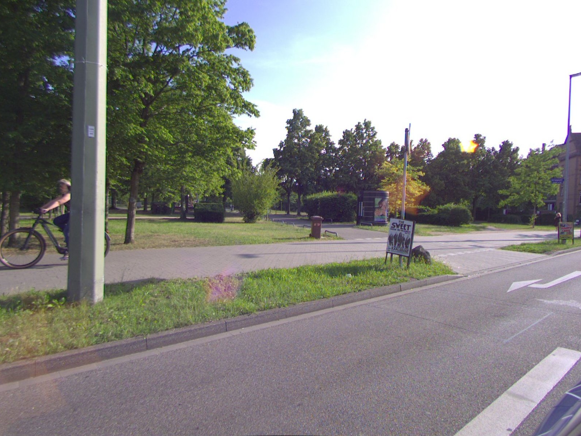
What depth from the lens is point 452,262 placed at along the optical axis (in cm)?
1053

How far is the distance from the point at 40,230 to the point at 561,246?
20.0 metres

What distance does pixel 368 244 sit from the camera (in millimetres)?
13600

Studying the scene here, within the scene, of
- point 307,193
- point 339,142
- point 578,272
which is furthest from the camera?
point 339,142

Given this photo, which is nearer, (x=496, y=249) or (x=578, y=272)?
(x=578, y=272)

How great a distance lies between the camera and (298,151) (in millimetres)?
47170

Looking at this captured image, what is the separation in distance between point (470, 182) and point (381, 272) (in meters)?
52.5

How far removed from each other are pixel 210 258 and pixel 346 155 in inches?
1762

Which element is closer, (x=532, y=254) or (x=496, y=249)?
(x=532, y=254)

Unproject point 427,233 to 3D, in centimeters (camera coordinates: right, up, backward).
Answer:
(794, -85, -2100)

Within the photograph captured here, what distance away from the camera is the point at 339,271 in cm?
783

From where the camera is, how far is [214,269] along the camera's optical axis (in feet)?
24.5

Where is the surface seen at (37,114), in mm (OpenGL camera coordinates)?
(-5835, 2286, -8256)

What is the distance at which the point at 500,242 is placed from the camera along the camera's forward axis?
56.7ft

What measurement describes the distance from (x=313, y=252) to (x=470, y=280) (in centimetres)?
417

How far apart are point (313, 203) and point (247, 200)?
9.99 meters

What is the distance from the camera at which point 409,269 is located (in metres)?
8.58

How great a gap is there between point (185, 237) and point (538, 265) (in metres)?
11.7

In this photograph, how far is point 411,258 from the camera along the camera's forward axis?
8914mm

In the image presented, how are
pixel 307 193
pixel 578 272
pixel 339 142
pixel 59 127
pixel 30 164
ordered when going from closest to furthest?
pixel 30 164 < pixel 578 272 < pixel 59 127 < pixel 307 193 < pixel 339 142

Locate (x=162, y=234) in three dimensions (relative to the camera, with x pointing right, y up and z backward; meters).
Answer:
(-5.15, -0.65, -14.40)

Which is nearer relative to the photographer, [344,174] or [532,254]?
[532,254]

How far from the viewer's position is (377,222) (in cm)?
2732
